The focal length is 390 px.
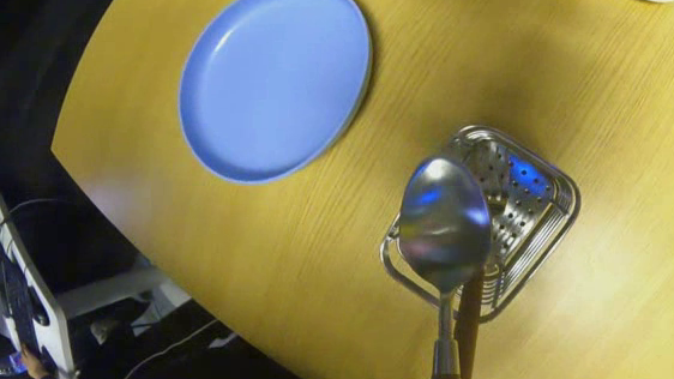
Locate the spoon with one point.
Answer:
(444, 224)

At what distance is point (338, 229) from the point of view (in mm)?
322

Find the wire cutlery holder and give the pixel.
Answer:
(531, 203)

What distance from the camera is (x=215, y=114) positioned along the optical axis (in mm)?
371

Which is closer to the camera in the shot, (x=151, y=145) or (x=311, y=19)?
(x=311, y=19)

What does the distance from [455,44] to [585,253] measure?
0.209 m

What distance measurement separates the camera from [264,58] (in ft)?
1.141

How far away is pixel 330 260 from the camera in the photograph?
0.327 meters

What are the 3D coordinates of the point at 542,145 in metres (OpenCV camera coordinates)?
(0.143, -0.040, 0.252)

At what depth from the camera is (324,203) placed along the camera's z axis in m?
0.327

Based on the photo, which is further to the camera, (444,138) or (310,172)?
(310,172)

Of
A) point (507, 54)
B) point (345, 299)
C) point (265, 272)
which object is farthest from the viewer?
point (265, 272)

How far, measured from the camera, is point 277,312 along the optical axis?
1.171 ft

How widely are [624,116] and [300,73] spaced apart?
262mm

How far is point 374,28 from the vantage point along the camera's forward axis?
30.7cm

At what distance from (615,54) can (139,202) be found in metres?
0.506

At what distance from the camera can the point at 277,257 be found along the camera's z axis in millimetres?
351

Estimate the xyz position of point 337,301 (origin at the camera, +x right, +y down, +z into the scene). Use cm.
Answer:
(-0.2, 10.9, 32.7)

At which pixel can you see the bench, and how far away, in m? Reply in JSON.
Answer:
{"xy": [668, 197], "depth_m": 0.210}

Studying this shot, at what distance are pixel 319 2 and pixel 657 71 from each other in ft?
0.940

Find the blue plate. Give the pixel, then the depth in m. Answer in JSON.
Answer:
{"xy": [275, 79], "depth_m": 0.343}
